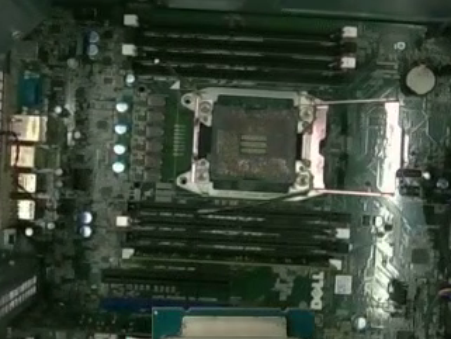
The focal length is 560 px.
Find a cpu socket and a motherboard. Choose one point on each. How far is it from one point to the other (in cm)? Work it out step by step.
Cpu socket: pixel (256, 138), depth ~ 38.8 cm
Motherboard: pixel (210, 159), depth ~ 38.7 cm
Offset across the image ~ 3.6 cm
Depth offset = 38.8 - 38.7 = 0.1 cm
Distance = sqrt(offset across the image**2 + depth offset**2) = sqrt(3.6**2 + 0.1**2) = 3.6 cm
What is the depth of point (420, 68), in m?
0.385
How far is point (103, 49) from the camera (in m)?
0.391
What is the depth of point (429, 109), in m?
0.392
